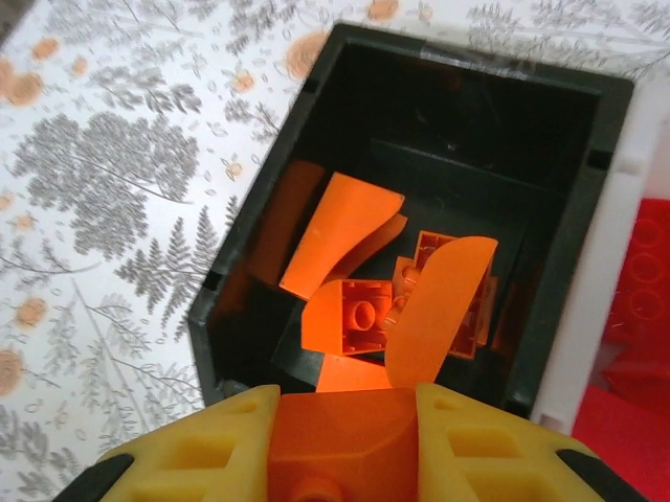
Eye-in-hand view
How much farther than the surface at (501, 397) is the surface at (242, 163) from the camera? (in inches)
=> 5.4 inches.
Guess how far the surface at (340, 142) is from the lens. (in inches)
=> 8.1 inches.
Estimate the camera's range to the surface at (165, 172). (in inches)
=> 10.7 inches.
does the camera sit more than 6 inches from the surface at (580, 401)
=> No.
